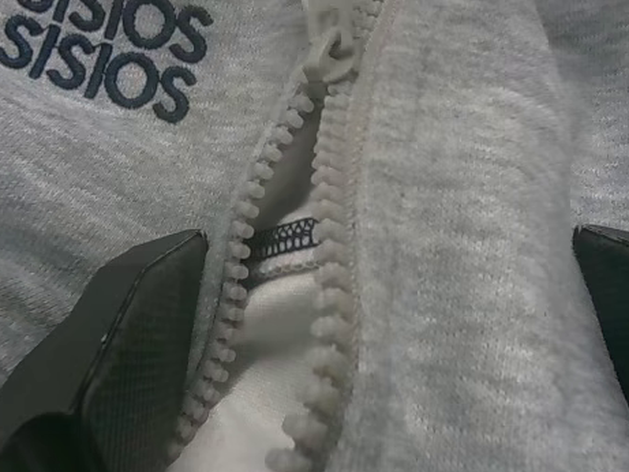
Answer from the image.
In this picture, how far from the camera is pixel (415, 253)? Roughly 3.3 inches.
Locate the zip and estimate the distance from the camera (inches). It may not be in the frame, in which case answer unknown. (317, 152), 3.6 inches
